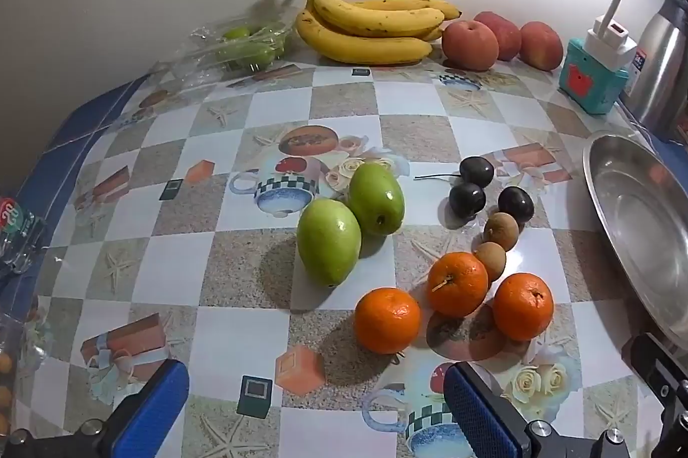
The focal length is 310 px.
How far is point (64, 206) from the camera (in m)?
0.298
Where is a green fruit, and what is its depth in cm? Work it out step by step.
Location: (328, 234)
Edge pixels: (321, 283), (335, 200)
Size in the image = sqrt((335 - 321)^2 + (283 - 200)^2) = 84 px
True size ≈ 5.1 cm
Distance from the camera = focal length * true size / size in the image = 310 * 5.1 / 84 = 18.8 cm
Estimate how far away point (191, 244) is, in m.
0.230
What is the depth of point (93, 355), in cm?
20.1
